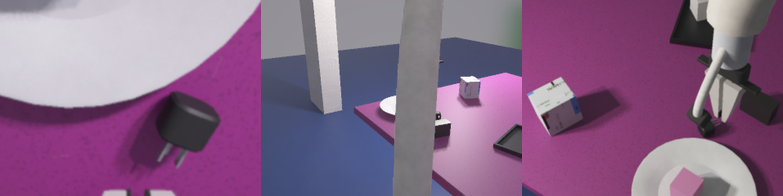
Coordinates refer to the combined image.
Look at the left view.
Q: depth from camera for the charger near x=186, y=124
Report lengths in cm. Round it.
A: 18 centimeters or so.
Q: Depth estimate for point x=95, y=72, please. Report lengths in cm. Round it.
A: Roughly 18 centimeters.
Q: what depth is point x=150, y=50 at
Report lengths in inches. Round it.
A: Roughly 7 inches from the viewpoint.
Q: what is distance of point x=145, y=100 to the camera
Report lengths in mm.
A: 204 millimeters, roughly.
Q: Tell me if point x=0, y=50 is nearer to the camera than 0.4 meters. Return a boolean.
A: True
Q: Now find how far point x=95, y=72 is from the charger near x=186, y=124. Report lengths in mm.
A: ~59 millimeters
